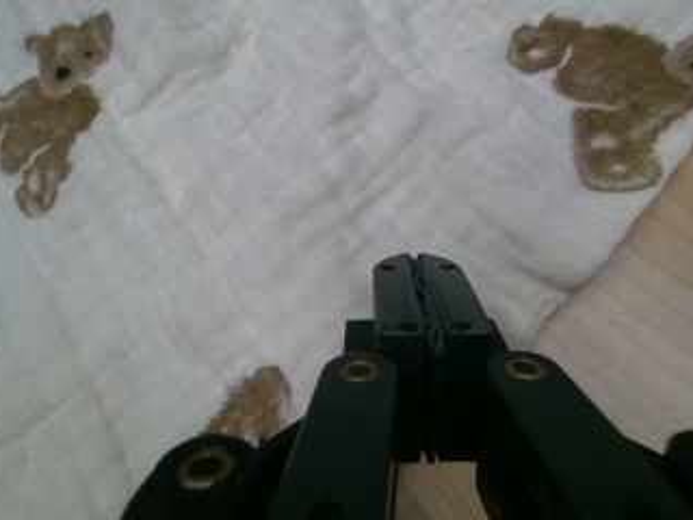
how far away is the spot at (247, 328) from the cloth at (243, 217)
0.033m
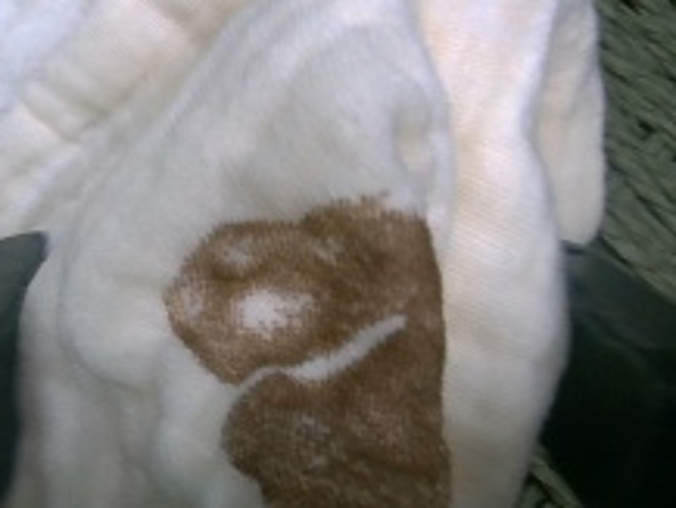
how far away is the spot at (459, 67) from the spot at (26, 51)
0.059m
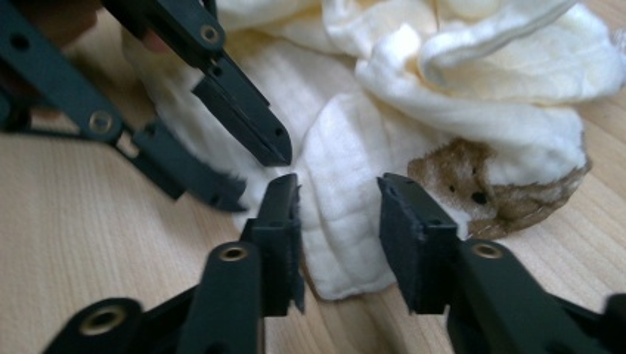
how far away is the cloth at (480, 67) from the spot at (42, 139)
0.183m
